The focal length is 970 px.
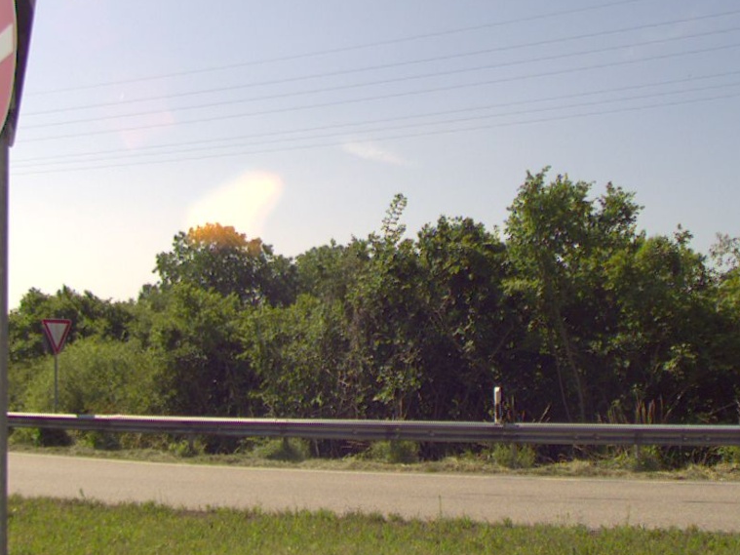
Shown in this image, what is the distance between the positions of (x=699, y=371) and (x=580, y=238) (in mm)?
4482

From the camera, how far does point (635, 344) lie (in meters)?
22.2

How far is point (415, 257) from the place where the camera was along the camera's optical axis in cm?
2711

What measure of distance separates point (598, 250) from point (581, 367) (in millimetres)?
3344

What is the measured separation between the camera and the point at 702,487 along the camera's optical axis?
13.5 m

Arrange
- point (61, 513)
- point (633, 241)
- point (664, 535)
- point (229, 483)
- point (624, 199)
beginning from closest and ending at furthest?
point (664, 535) < point (61, 513) < point (229, 483) < point (624, 199) < point (633, 241)

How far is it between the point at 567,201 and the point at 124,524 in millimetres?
15231

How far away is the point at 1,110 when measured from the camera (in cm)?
418

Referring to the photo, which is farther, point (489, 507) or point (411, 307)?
point (411, 307)

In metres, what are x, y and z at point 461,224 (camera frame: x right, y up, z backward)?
(2.12, 1.16, -23.23)

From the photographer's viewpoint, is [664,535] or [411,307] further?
[411,307]

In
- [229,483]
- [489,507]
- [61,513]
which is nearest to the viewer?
[61,513]

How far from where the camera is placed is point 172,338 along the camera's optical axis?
28.0m

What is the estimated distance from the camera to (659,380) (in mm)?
23102

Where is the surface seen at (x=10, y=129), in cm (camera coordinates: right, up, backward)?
(-160, 63, -426)

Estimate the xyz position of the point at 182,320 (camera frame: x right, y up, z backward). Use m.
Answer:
(-5.69, -1.26, -29.03)

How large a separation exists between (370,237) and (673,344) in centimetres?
764

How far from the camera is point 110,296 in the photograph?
179 feet

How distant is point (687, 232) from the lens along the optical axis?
2236 cm

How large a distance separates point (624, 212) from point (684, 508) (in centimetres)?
1140

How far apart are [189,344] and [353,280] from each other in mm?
5847

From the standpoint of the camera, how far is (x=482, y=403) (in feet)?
81.4

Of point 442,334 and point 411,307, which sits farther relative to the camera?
point 411,307
